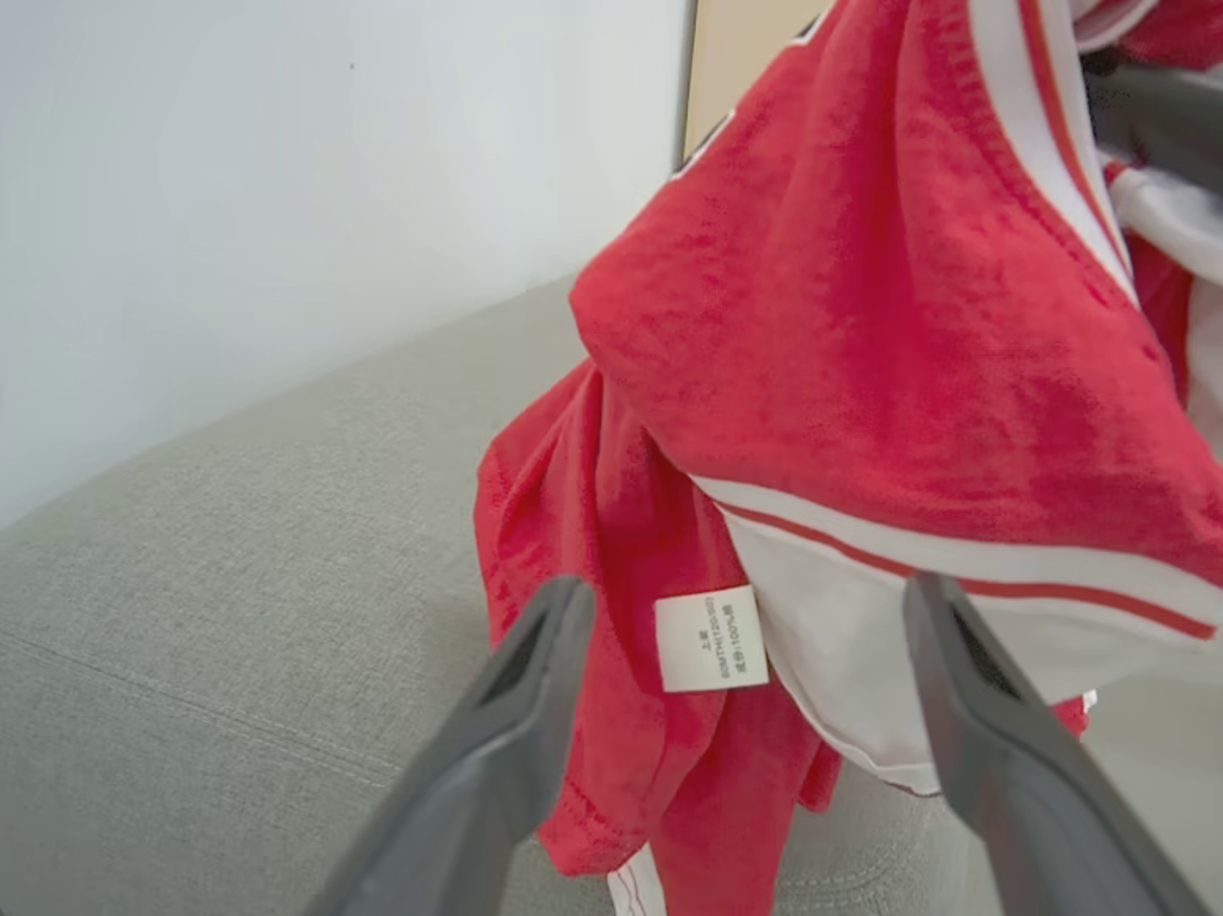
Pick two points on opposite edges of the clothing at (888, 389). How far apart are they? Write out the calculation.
Real span ≈ 14.4 cm
Edges: (664, 186), (1174, 648)
Apparent span = √((1174 - 664)² + (648 - 186)²) = 688 px
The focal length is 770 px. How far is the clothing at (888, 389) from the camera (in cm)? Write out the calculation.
Distance from the camera = focal length · real span / apparent span = 770 · 14.4 / 688 = 16.1 cm
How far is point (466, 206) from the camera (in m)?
0.95
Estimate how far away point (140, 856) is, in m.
0.35
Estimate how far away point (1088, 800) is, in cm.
7.1
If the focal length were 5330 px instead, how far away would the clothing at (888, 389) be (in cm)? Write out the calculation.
Distance from the camera = focal length · real span / apparent span = 5330 · 14.4 / 688 = 111.6 cm
